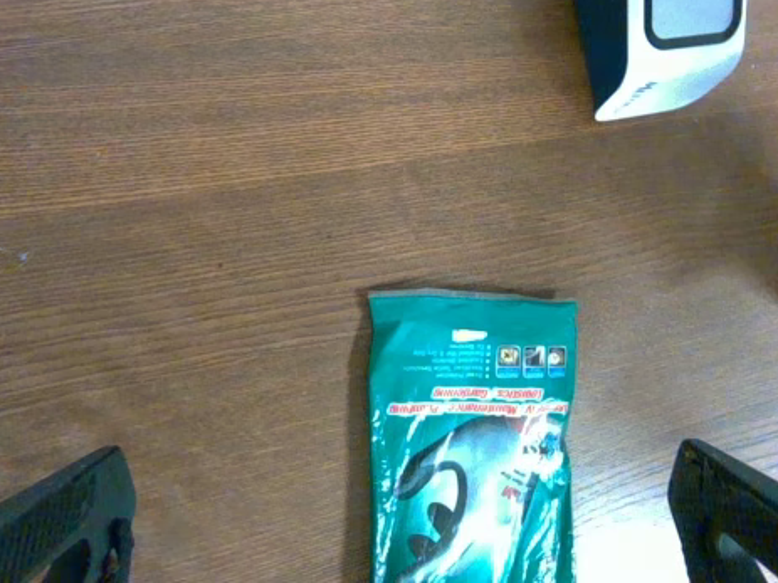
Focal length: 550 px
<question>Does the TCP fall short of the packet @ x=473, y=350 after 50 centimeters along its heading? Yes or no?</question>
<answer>No</answer>
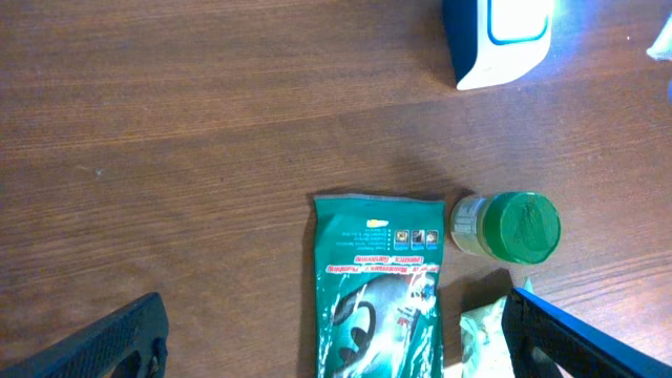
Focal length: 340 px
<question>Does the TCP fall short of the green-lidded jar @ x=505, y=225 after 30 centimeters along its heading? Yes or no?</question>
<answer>No</answer>
